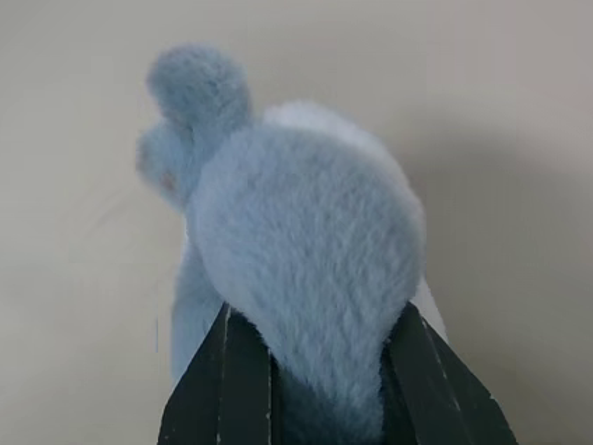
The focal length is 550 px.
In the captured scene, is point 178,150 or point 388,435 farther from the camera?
point 178,150

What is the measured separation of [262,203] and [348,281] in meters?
0.015

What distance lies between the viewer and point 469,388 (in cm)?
6.8

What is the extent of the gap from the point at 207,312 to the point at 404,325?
0.030 meters

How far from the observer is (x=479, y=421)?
64 mm

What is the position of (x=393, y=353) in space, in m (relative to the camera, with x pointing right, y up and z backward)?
(0.012, -0.017, -0.071)

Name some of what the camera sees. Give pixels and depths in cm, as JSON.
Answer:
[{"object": "fluffy blue pom-pom", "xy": [295, 241], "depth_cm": 7.1}]

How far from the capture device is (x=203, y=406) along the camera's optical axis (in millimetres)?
62

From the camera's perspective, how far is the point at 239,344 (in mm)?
70

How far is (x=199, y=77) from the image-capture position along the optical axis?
91 mm

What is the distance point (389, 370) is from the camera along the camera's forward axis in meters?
0.069

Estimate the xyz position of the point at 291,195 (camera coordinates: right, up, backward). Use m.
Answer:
(-0.001, 0.004, -0.073)

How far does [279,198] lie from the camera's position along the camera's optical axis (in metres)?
0.073

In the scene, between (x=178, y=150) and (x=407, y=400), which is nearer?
(x=407, y=400)

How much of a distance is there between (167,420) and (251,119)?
2.01 inches

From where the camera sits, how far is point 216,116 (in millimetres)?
92

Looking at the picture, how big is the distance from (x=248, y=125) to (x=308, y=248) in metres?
0.030
